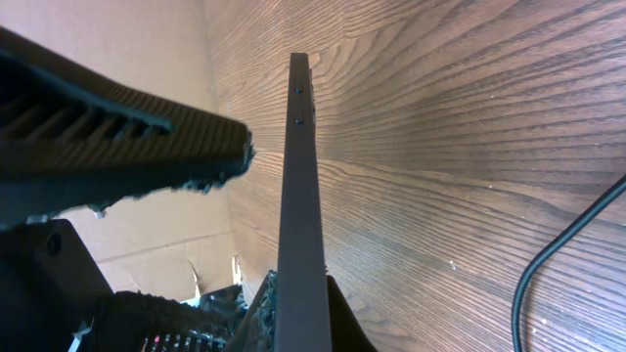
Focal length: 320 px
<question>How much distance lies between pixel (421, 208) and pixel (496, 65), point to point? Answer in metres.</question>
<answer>~0.122 m</answer>
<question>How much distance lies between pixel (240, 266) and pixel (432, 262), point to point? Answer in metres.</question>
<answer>~0.643 m</answer>
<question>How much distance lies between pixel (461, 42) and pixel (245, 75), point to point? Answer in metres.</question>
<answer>~0.426 m</answer>
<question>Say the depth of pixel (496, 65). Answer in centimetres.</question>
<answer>~19.5 cm</answer>
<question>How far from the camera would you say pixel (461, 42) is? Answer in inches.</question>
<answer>~8.4 in</answer>
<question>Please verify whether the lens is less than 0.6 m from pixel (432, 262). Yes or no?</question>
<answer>Yes</answer>
